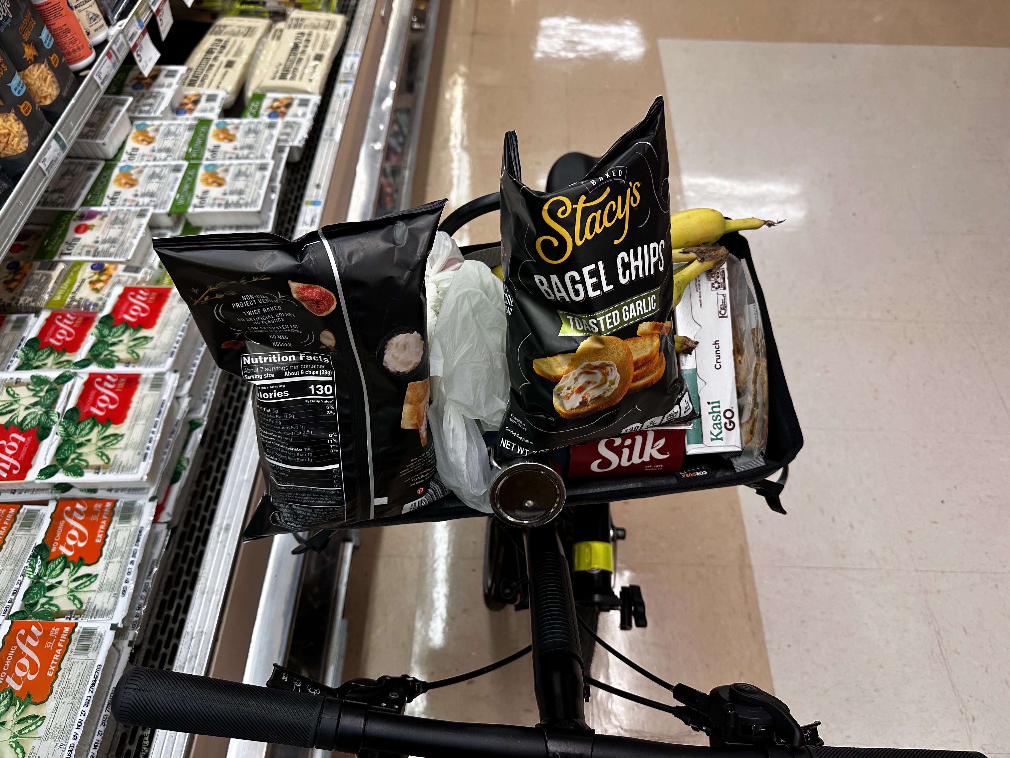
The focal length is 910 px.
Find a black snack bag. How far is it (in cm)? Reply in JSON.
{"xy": [592, 300], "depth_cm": 64.2}
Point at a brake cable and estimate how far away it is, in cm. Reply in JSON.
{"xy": [479, 670], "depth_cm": 75.3}
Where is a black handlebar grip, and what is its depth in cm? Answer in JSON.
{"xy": [215, 706], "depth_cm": 53.6}
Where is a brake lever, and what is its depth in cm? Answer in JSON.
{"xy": [354, 689], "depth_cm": 62.4}
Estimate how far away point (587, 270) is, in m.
0.633
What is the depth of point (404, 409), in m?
0.679
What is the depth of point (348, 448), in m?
0.681
